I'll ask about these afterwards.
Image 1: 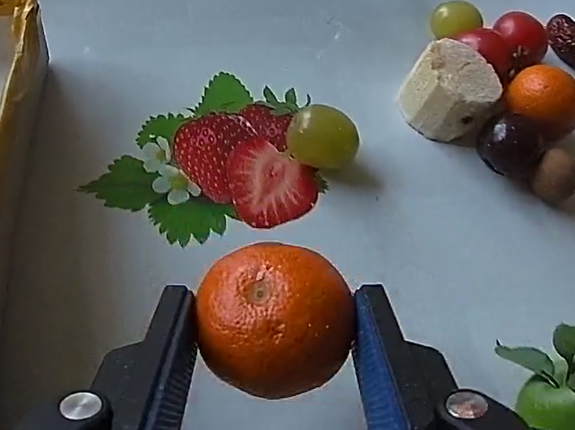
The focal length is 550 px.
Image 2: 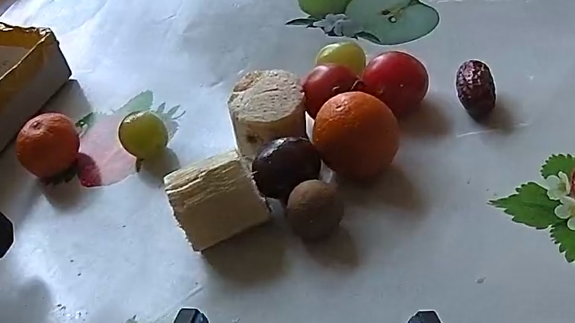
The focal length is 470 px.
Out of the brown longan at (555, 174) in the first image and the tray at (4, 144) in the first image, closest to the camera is the tray.
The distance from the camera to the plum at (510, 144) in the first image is 200 millimeters.
